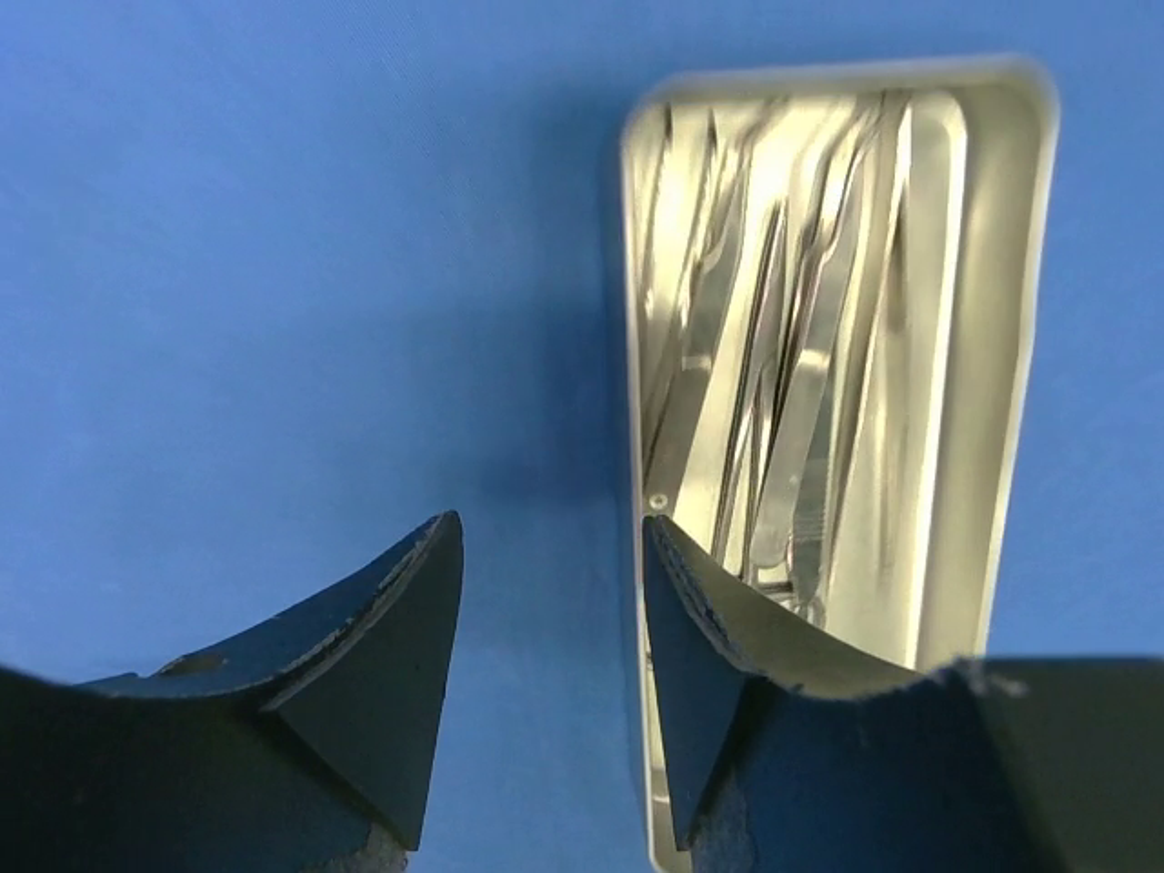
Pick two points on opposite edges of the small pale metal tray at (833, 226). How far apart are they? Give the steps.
Physical size ≈ 10.6 cm
Edge pixels: (630, 363), (1028, 363)
Apparent size = 1028 − 630 = 398 px
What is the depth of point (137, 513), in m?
0.18
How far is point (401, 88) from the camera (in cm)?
15.3
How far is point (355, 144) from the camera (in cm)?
15.6
